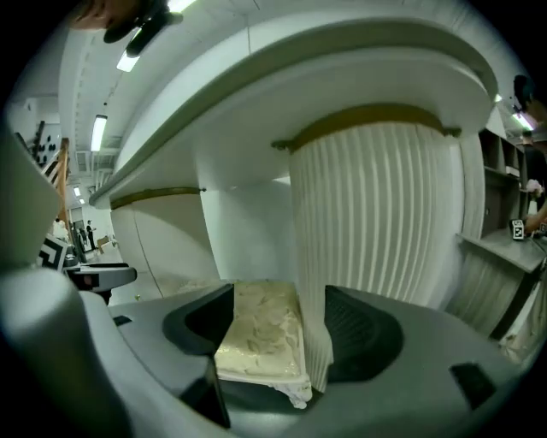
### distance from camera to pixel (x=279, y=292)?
30 cm

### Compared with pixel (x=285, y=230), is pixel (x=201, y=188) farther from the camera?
No

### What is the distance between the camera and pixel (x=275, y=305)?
26 cm

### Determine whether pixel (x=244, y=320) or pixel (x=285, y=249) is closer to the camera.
Pixel (x=244, y=320)

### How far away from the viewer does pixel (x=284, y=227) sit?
63 cm

